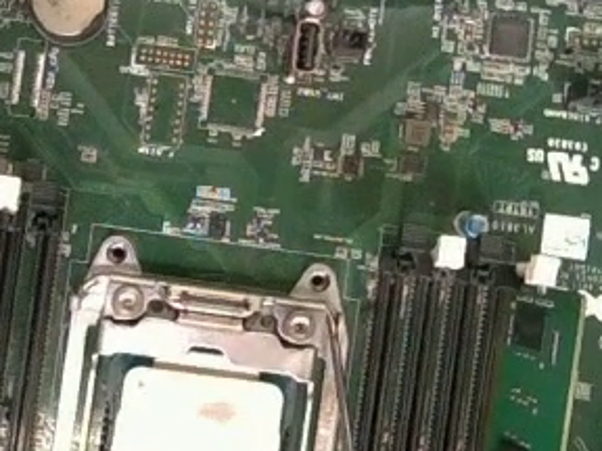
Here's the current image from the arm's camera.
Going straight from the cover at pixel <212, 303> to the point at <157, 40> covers 0.073 m.
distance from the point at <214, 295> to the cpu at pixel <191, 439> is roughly 0.038 m
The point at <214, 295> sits 0.223 m from the camera.
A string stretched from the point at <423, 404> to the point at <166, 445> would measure 0.070 m.
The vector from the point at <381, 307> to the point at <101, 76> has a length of 0.099 m.
